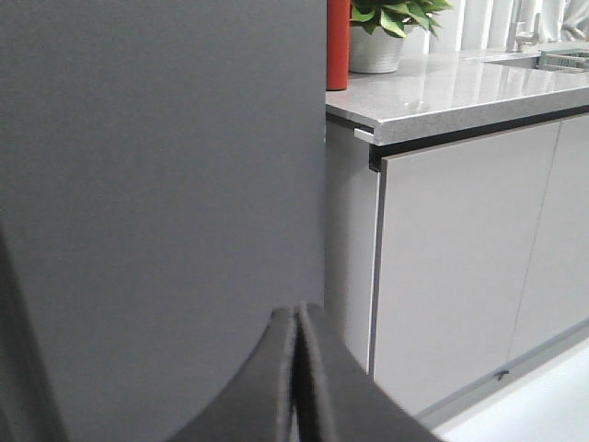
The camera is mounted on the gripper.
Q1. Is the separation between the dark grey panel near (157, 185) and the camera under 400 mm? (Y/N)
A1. N

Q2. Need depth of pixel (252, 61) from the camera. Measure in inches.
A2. 24.0

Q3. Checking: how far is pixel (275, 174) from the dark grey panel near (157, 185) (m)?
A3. 0.179

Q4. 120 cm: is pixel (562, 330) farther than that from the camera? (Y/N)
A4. Y

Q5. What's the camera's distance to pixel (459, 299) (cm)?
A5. 114.2

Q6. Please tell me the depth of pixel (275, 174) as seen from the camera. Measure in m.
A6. 0.692

